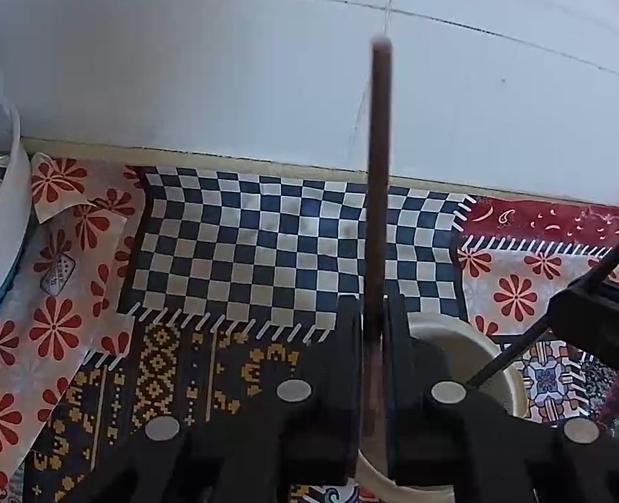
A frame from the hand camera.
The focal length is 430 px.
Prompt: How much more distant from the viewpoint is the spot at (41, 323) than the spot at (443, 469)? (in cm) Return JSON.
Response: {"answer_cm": 16.4}

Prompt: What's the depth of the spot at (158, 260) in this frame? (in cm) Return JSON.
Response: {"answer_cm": 29.2}

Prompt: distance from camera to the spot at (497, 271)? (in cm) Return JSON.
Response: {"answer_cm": 31.3}

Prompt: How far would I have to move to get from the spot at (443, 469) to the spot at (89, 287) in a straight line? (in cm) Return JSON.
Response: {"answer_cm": 23.2}

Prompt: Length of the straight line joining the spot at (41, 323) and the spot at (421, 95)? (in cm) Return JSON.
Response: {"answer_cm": 27.7}

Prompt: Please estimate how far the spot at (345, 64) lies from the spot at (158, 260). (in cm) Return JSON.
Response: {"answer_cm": 18.3}

